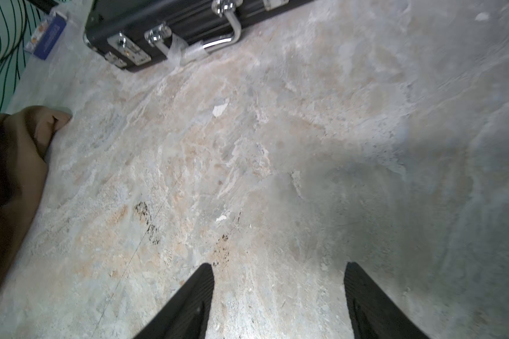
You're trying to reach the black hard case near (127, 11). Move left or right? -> left
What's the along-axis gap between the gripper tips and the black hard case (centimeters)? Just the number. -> 20.8
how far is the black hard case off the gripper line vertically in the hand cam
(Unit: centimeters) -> up: 13.2
